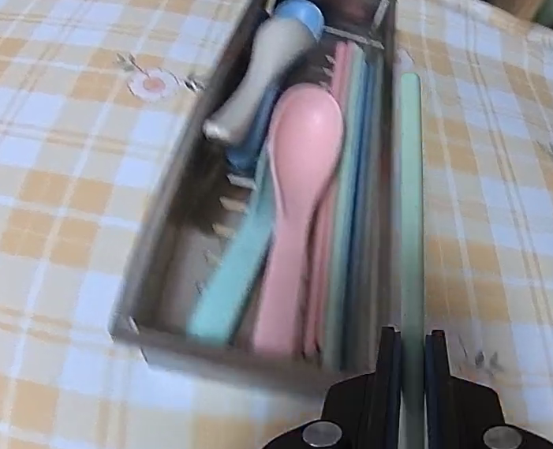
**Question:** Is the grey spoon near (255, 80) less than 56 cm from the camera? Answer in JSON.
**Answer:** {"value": true}

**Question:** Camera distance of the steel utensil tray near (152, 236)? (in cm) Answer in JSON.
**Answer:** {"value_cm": 17.7}

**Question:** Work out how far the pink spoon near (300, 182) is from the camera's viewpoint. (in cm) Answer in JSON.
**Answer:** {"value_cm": 23.2}

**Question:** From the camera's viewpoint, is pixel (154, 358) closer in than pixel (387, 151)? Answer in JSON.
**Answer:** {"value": true}

